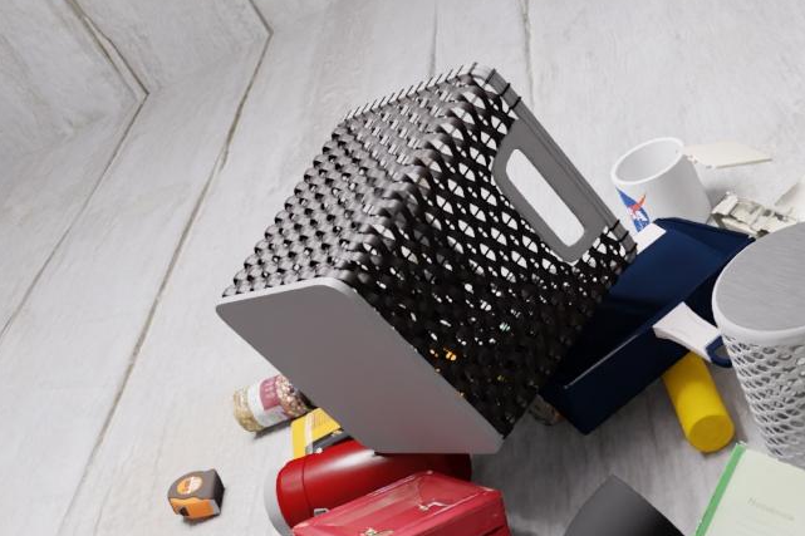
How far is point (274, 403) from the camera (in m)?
1.370
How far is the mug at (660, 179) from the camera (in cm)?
135.6
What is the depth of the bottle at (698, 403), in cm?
108.7
